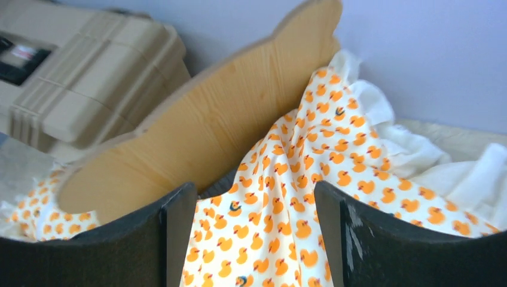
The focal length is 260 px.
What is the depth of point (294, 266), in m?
0.249
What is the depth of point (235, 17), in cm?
39.2
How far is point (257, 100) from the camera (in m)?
0.310
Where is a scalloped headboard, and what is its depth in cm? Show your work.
Position in the image: (191, 142)
Opposite edges: (93, 209), (332, 36)
Apparent size = sqrt((332 - 93)**2 + (209 - 36)**2) = 295 px
True size ~ 33.2 cm
Distance from the camera = focal length * true size / apparent size = 260 * 33.2 / 295 = 29.3 cm
